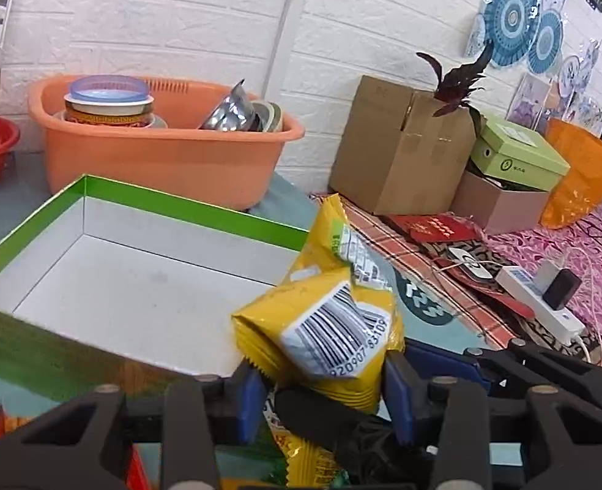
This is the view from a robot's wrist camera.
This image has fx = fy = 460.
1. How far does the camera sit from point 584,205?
1.171 m
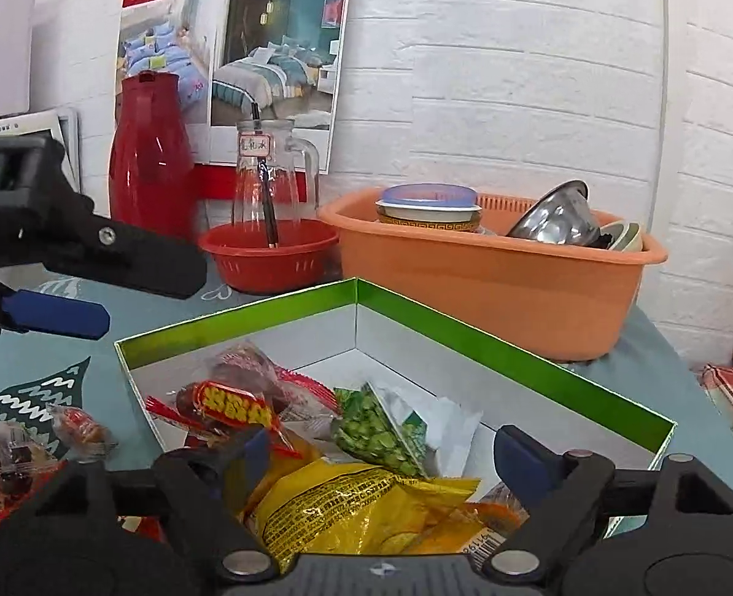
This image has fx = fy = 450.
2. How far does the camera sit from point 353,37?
0.553 m
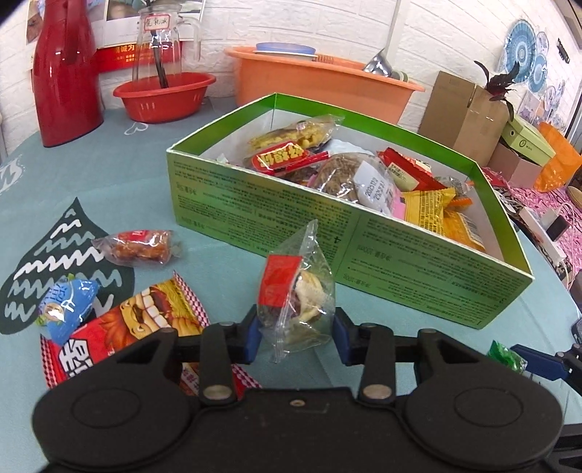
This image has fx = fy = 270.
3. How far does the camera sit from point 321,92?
0.329 m
